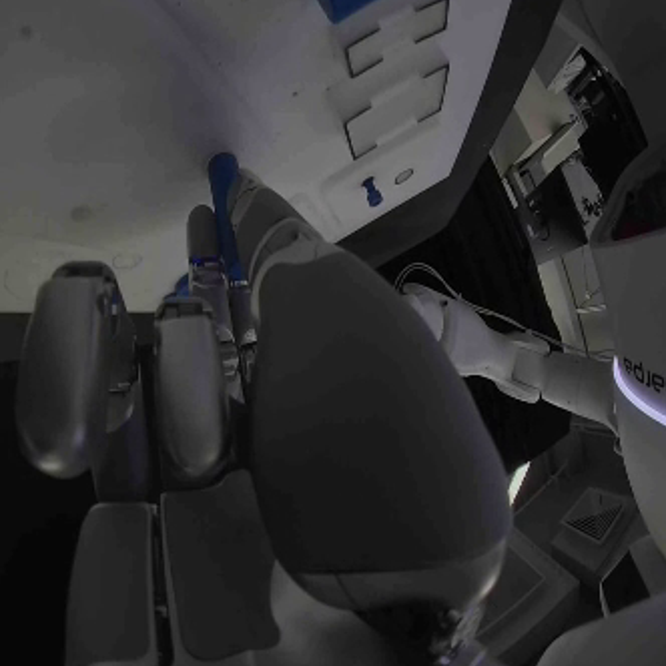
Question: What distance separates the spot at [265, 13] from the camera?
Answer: 7 centimeters

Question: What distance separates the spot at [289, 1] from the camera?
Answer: 7 centimeters

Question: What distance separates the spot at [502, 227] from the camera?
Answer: 116 centimeters

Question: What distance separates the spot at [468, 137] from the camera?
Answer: 25 centimeters

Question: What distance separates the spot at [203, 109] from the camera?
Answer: 10 centimeters

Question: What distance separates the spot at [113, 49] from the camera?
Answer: 5 centimeters

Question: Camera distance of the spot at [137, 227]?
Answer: 14 centimeters

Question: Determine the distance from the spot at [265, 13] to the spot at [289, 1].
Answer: 1 centimeter

